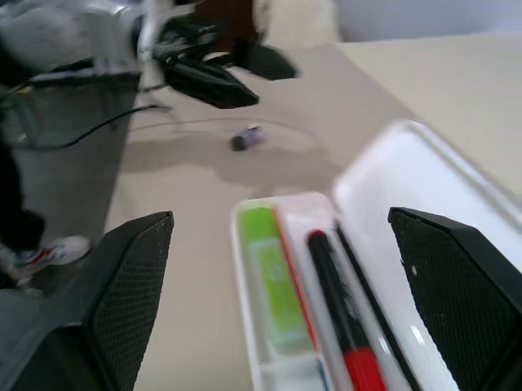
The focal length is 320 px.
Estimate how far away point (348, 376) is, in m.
0.182
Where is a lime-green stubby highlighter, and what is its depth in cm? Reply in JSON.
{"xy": [258, 230], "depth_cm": 25.6}
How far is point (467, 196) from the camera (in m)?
0.176
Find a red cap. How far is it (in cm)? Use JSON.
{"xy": [361, 362], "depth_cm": 18.1}
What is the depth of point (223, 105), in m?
0.253
